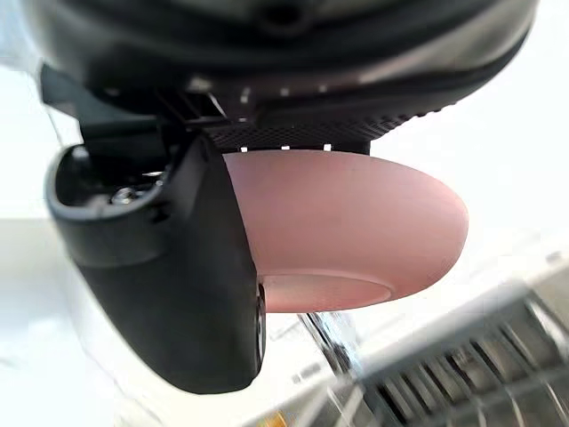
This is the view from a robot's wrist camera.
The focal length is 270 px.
The photo places the spot at pixel <234, 327> at a depth of 7.2 centimeters.
The z-distance from the camera to the spot at pixel <483, 28> is 4.7 centimeters.
The camera sees the spot at pixel <336, 266> at a depth of 8.1 centimeters.
The photo places the spot at pixel <309, 245> at a depth of 7.8 centimeters.
The distance separating the spot at pixel <309, 245> and the spot at pixel <442, 254> is roughly 4.8 centimeters.
Measured in 3D, the distance from the spot at pixel <483, 28> to the spot at pixel <336, 266> is 6.2 centimeters.
In this photo, of the spot at pixel <442, 254> and the spot at pixel <180, 52>, the more distant one is the spot at pixel <442, 254>.
